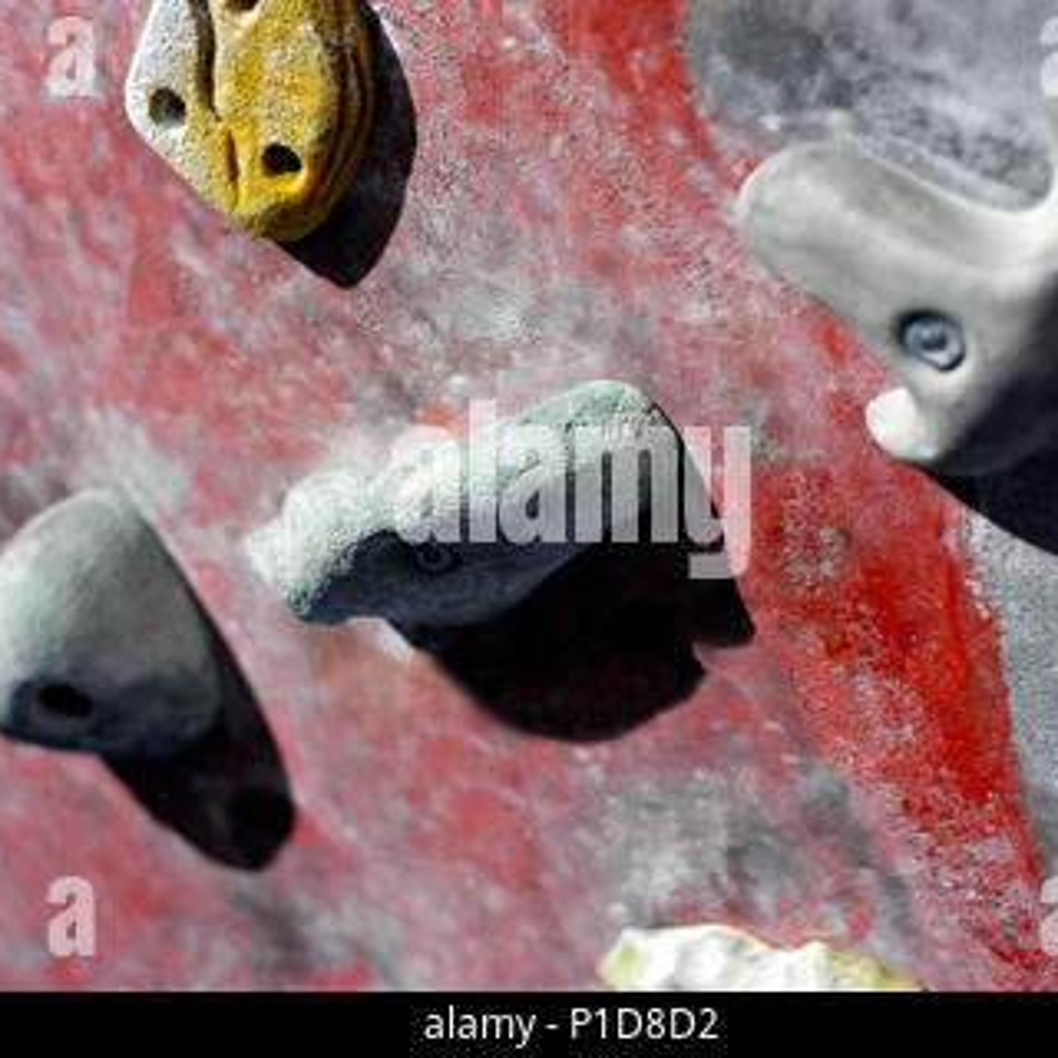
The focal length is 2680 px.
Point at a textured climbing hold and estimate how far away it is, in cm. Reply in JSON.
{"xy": [471, 514], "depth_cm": 101.7}
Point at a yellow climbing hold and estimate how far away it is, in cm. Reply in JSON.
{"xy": [735, 963], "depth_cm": 109.0}
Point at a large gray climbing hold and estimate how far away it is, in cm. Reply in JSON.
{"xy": [976, 285], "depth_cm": 90.9}
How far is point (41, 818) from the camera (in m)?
1.32
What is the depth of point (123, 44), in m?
1.09
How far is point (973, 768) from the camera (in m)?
1.03
